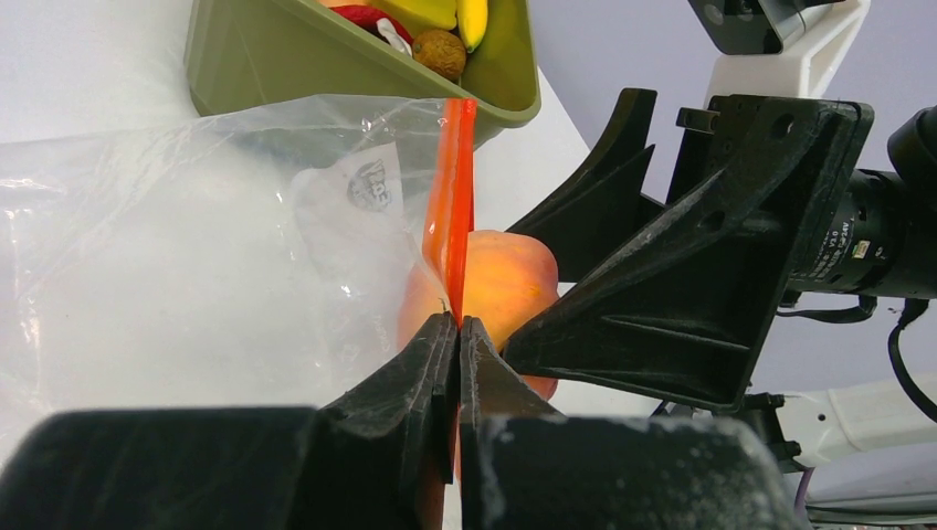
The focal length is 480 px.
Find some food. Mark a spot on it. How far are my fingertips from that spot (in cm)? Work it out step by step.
Where the fingertips would meet: at (459, 324), depth ≈ 14.9 cm
Food: at (438, 44), depth ≈ 50.6 cm
Ahead = object depth - fingertip depth = 50.6 - 14.9 = 35.7 cm
Right of the fingertips ≈ -3.4 cm
Down from the fingertips ≈ -25.6 cm
Total distance = √(ahead² + right² + down²) = √(35.7² + (-3.4)² + (-25.6)²) = 44.1 cm
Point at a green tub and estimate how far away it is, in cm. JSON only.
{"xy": [274, 50], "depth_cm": 31.7}
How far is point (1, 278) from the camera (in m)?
0.28
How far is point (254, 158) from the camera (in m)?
0.40
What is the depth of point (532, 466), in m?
0.03
